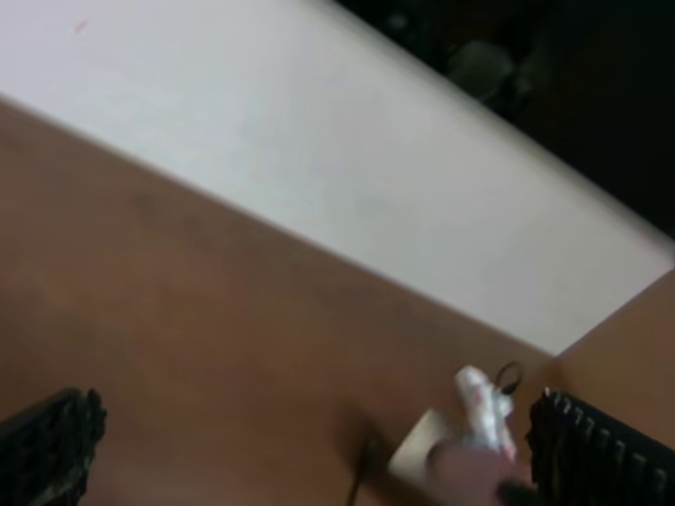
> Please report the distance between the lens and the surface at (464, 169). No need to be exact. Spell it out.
eighty-four centimetres
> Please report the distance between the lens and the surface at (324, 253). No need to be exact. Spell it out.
ninety-one centimetres
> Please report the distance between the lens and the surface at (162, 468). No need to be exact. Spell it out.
forty-five centimetres
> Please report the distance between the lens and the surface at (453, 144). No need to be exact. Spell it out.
eighty-one centimetres
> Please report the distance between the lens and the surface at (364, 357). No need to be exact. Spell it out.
seventy-six centimetres
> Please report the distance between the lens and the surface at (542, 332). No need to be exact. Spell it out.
one hundred fourteen centimetres
